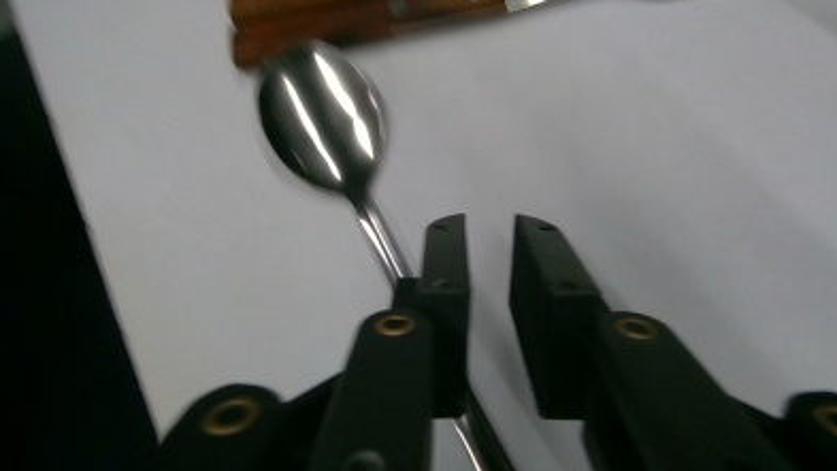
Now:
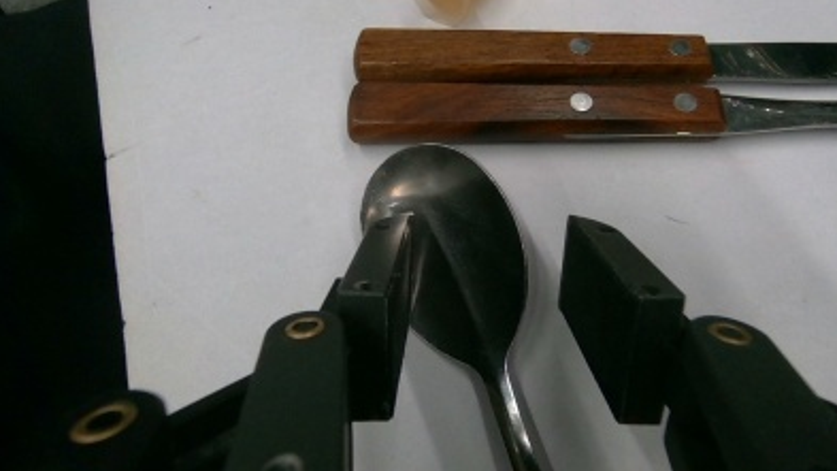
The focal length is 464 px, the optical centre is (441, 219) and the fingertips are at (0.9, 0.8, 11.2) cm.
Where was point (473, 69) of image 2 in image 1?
[319, 1]
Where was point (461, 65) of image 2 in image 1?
[309, 0]
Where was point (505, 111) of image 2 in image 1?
[347, 24]
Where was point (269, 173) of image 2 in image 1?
[180, 106]
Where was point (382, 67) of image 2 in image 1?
[251, 14]
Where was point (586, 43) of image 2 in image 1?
out of view
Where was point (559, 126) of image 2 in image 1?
[386, 23]
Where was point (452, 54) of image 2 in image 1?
out of view
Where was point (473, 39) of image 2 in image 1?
out of view
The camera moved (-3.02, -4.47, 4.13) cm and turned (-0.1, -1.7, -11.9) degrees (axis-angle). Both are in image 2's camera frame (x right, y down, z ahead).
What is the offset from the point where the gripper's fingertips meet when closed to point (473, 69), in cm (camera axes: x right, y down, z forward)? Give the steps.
In image 1: (319, 1)
Lens distortion: small
Corrected for the turn = (319, 1) rotated by (0.1, 1.7, 11.9) degrees = (381, -18)
Parallax in x = 381 - 473 = -92 px
Pixels from centre = 381 - 441 = -60 px
Depth = (focal length * move right - pixels from centre * move ahead) / parallax = (464 * (-3.02) - (-60) * 4.13) / (-92) = (-1401.28 - (-247.8)) / (-92) = -1153.48 / (-92) = 12.5 cm
Right of the camera = (x - centre x) * depth / focal length = (473 - 441) * 12.5 / 464 = 0.9 cm
Down from the camera = (y - centre y) * depth / focal length = (69 - 219) * 12.5 / 464 = -4.0 cm
From the fingertips = (right, down, depth) - fingertips = (0.9, -4.0, 12.5) - (0.9, 0.8, 11.2) = (0.0, -4.8, 1.3) cm
Between the fingers? no
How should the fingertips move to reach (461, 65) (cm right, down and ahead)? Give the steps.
In image 1: (309, 0)
Lens distortion: small
Corrected for the turn = (309, 0) rotated by (0.1, 1.7, 11.9) degrees = (371, -21)
Parallax in x = 371 - 461 = -90 px
Pixels from centre = 371 - 441 = -70 px
Depth = (focal length * move right - pixels from centre * move ahead) / parallax = (464 * (-3.02) - (-70) * 4.13) / (-90) = (-1401.28 - (-289.1)) / (-90) = -1112.18 / (-90) = 12.4 cm
Right of the camera = (x - centre x) * depth / focal length = (461 - 441) * 12.4 / 464 = 0.5 cm
Down from the camera = (y - centre y) * depth / focal length = (65 - 219) * 12.4 / 464 = -4.1 cm
From the fingertips = (right, down, depth) - fingertips = (0.5, -4.1, 12.4) - (0.9, 0.8, 11.2) = (-0.4, -4.9, 1.2) cm
Between the fingers? no
